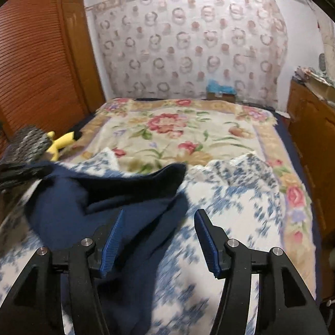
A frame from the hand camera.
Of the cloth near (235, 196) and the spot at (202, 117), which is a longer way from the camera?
the spot at (202, 117)
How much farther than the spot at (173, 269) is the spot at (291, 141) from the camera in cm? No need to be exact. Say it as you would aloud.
sixty centimetres
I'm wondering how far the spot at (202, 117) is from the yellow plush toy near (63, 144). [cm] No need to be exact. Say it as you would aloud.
eighty-four centimetres
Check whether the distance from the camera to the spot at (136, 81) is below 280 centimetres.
yes
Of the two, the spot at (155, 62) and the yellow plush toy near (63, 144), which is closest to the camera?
the yellow plush toy near (63, 144)
